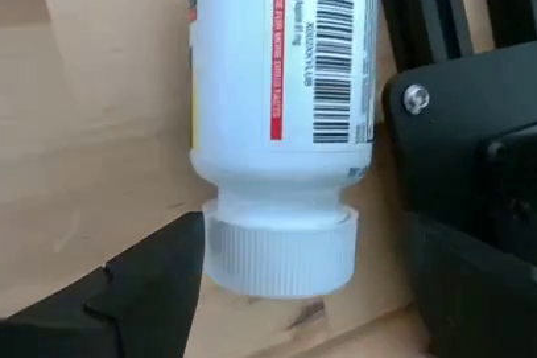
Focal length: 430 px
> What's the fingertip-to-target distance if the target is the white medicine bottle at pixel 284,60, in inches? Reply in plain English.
Approximately 1.7 inches.
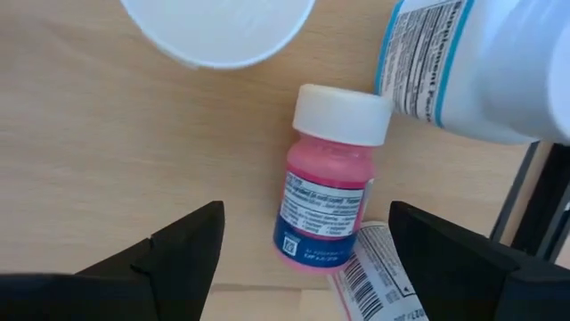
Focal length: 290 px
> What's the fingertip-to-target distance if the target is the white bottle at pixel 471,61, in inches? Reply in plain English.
Approximately 2.7 inches.
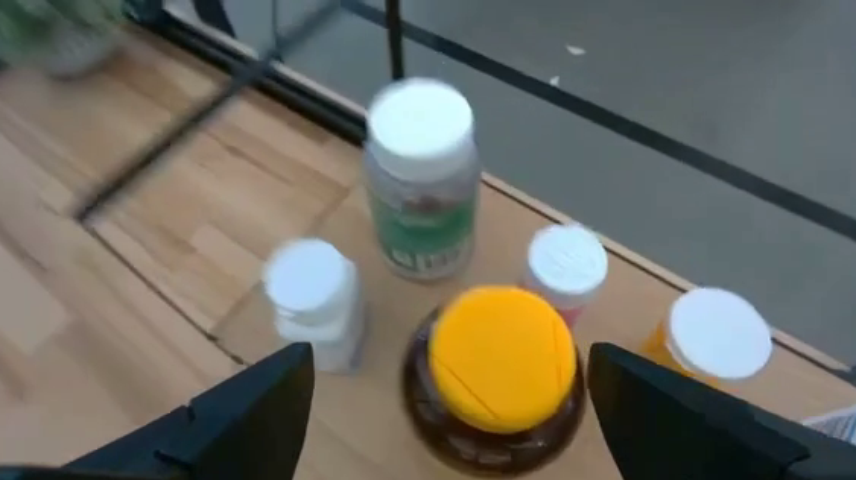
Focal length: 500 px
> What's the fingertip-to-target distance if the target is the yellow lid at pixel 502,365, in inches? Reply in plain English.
Approximately 1.9 inches.
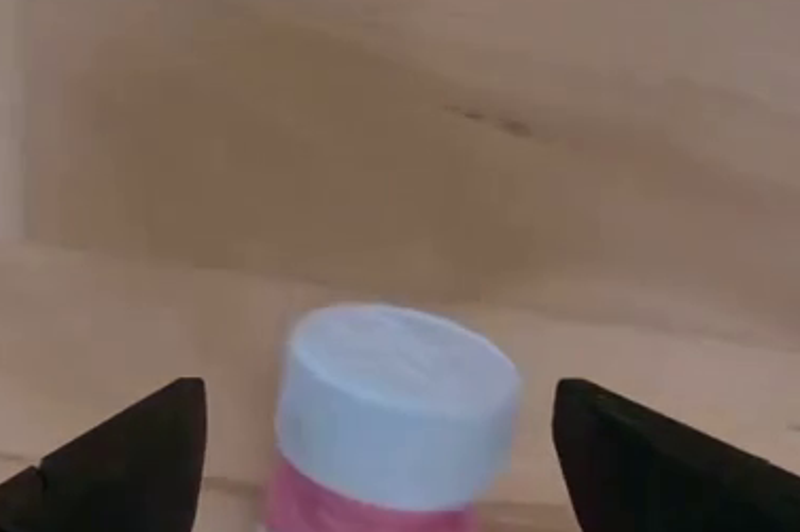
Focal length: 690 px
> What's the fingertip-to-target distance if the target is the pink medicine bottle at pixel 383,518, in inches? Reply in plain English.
Approximately 1.0 inches.
